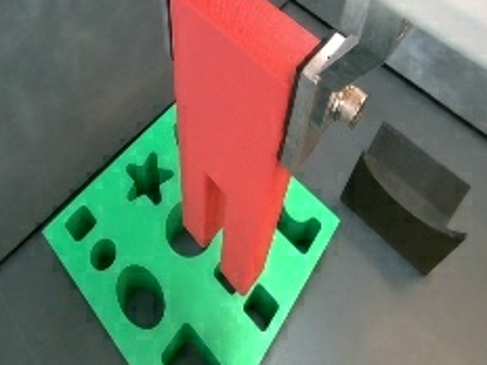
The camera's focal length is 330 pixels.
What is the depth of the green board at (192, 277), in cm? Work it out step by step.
Actual size ≈ 23.9 cm
Edge pixels: (69, 204), (279, 329)
Size in the image = √((279 − 69)² + (329 − 204)²) = 244 px
Depth = focal length × actual size / size in the image = 330 × 23.9 / 244 = 32.3 cm
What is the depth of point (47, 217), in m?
0.403
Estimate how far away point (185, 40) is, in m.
0.149
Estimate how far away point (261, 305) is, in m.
0.350
